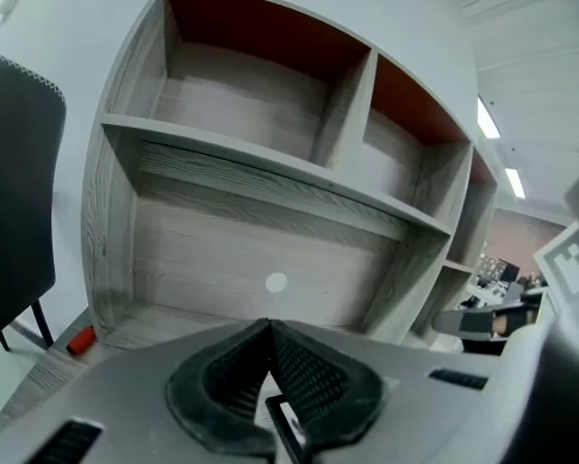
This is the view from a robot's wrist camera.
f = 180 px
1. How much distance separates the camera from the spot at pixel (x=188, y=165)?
The spot at pixel (x=188, y=165) sits 0.259 m from the camera.
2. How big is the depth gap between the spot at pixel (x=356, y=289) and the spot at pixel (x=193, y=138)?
From the camera, the spot at pixel (x=356, y=289) is more distant than the spot at pixel (x=193, y=138) by 0.300 m.
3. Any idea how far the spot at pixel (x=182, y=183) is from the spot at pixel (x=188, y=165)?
The Euclidean distance from the spot at pixel (x=182, y=183) to the spot at pixel (x=188, y=165) measures 0.037 m.
